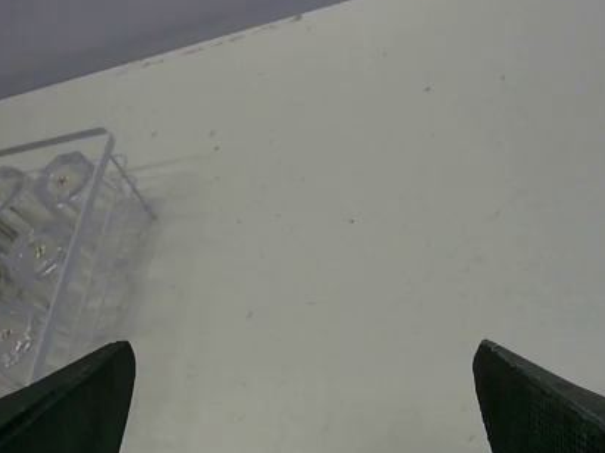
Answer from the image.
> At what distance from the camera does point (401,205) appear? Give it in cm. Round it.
55 centimetres.
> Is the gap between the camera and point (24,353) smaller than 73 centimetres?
Yes.
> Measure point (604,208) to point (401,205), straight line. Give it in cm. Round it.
17 centimetres.
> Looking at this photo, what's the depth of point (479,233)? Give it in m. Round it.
0.51 metres.
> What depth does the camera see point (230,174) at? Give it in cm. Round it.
65 centimetres.
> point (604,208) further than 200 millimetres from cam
Yes.
